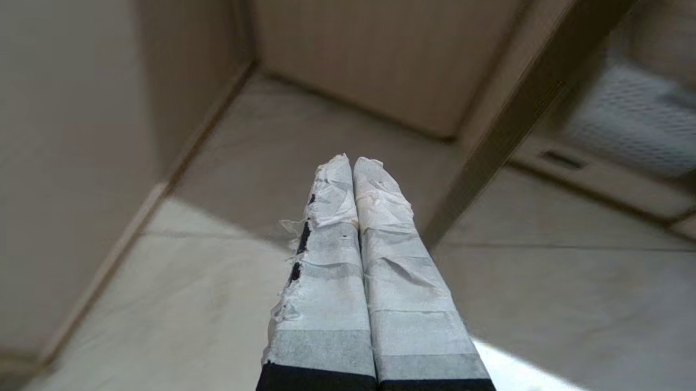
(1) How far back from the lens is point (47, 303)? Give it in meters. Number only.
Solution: 0.643
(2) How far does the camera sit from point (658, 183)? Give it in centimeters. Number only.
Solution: 81.5
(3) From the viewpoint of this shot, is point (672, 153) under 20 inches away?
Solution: no
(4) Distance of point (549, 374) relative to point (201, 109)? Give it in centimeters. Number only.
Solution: 79.6
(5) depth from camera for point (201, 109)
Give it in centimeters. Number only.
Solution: 85.5
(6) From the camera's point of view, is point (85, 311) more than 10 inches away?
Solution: yes
